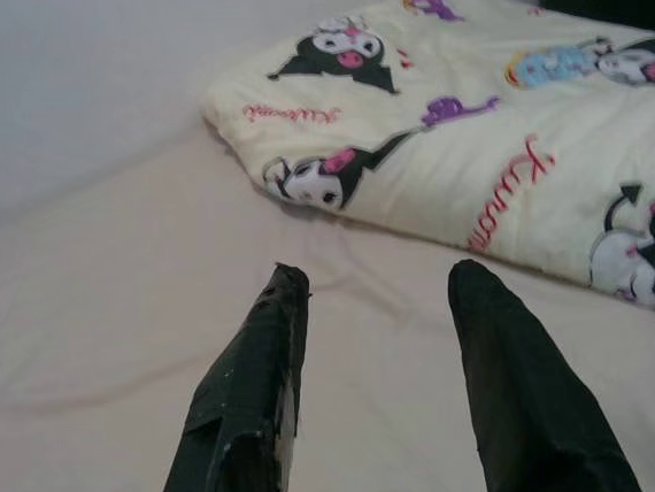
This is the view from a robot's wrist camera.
The estimated distance from the blanket at [476, 136] to the surface at [179, 102] is 22.4 in.
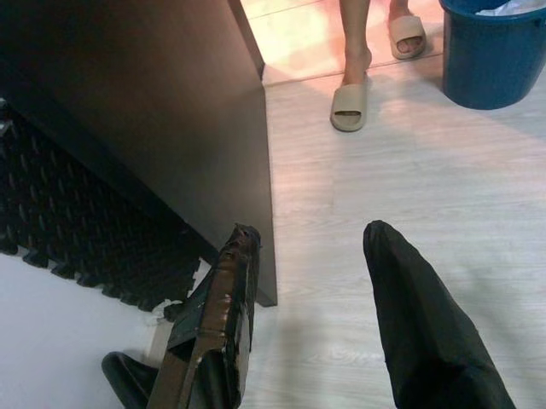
The estimated distance from the surface at [392, 62] to the surface at [490, 163] is 17.6 in.
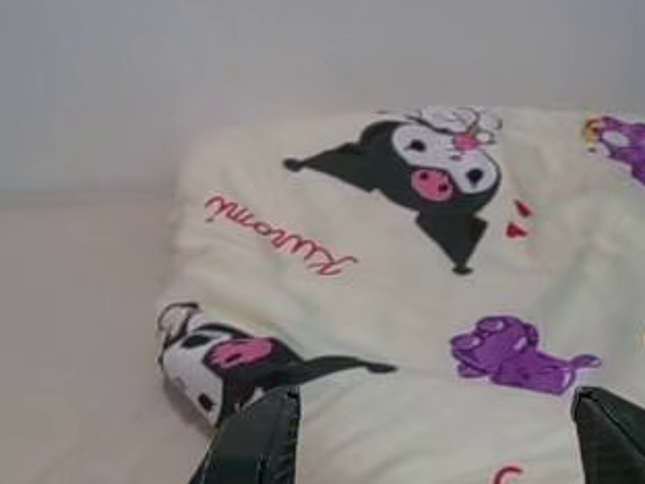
The estimated distance from the surface at [125, 228] to the blanket at [521, 300] is 16.6 in.
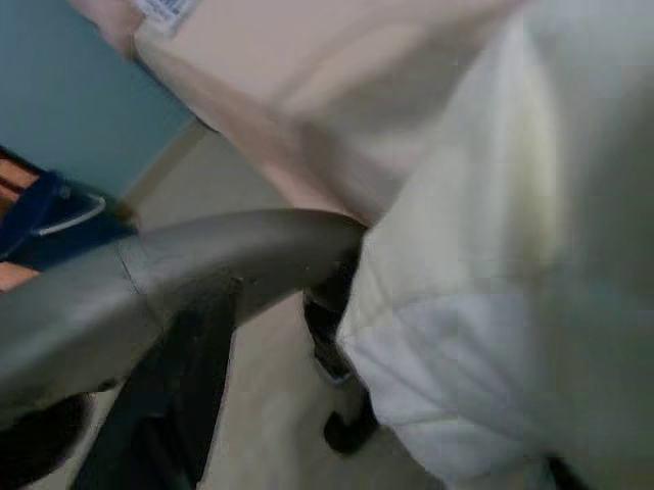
The estimated distance from the surface at [573, 218] to the surface at [251, 403] is 35.5 in.
